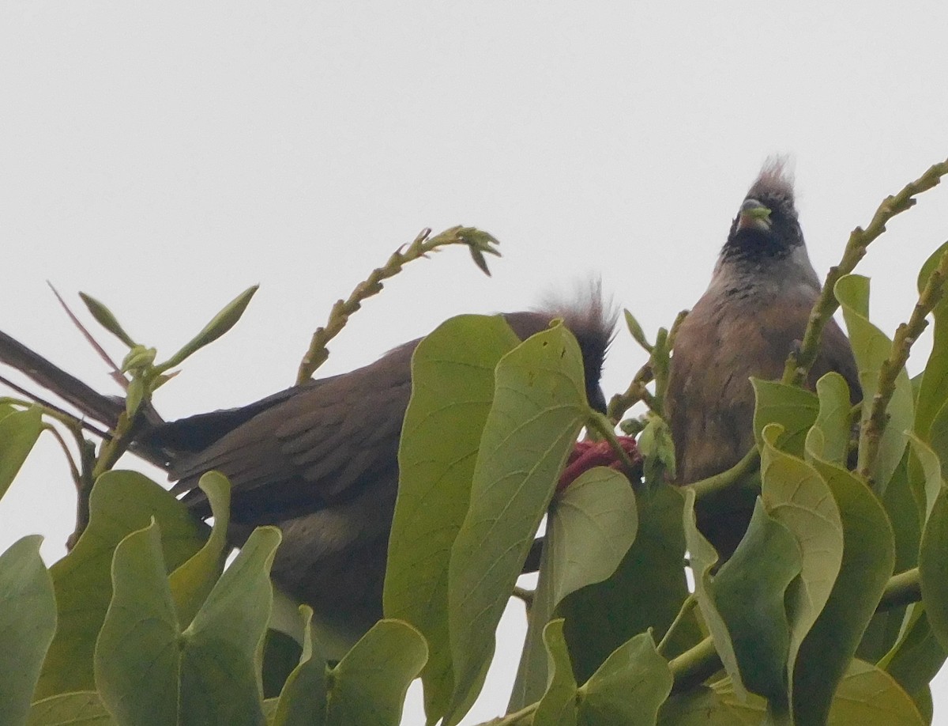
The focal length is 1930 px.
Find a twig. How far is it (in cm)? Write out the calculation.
Pixel: (385, 272)
Edges: (297, 373), (471, 227)
Span in the image = √((471 - 297)² + (373 - 227)²) = 227 px
Real span ≈ 7.7 cm
Depth = focal length × real span / span in the image = 1930 × 7.7 / 227 = 65.5 cm
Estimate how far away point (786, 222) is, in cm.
95.5
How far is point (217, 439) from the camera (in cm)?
87.0
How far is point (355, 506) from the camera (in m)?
0.852
